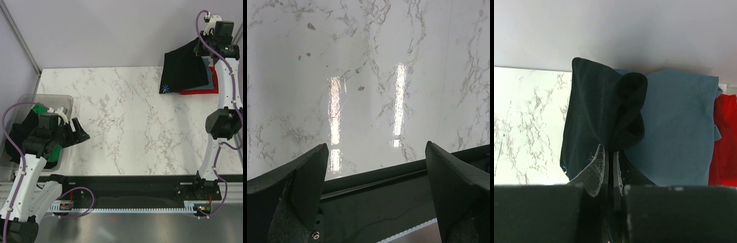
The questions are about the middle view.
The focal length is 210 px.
**Question:** Left/right offset of the black rail at [417, 193] with respect to the end effector, in mm? Answer in JSON. Positive means left.
**Answer:** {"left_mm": -82}

**Question:** How far is the black rail at [417, 193] from me, looking through this camera, in mm? Answer in JSON.
**Answer:** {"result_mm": 420}

